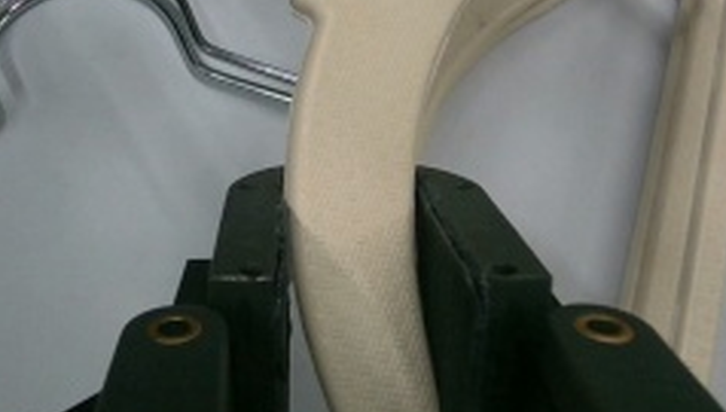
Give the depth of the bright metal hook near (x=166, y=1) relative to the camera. 15.1 cm or so.
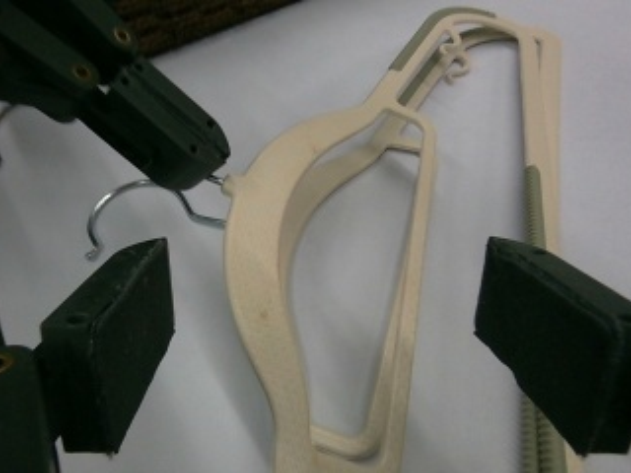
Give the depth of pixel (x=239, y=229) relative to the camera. 13.6 cm or so.
